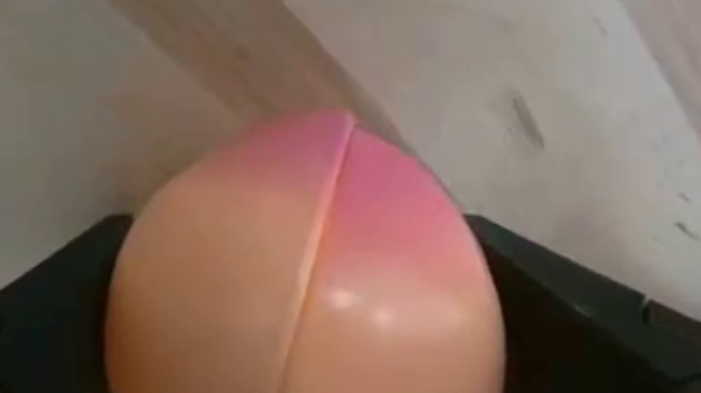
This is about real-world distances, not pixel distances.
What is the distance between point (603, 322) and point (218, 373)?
43mm

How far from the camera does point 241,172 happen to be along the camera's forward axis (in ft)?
0.300

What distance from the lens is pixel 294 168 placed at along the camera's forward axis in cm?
9.2

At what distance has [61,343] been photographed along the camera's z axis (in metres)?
0.072

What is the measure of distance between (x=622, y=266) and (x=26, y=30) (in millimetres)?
131

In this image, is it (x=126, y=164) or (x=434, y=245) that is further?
(x=126, y=164)

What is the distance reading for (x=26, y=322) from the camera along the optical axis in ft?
0.223

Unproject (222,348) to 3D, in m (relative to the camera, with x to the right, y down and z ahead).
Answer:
(-0.015, 0.018, 0.082)

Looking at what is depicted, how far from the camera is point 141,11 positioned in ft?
0.330

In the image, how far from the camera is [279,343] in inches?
3.19

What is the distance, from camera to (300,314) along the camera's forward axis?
0.081m

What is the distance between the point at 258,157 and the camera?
0.094m

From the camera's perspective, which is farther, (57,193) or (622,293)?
(57,193)

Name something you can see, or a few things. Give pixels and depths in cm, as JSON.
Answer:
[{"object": "peach", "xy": [308, 310], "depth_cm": 8.1}]

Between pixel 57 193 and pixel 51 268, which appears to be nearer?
pixel 51 268

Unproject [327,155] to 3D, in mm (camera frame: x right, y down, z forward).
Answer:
(-3, -6, 94)

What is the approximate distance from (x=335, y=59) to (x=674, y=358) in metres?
0.068
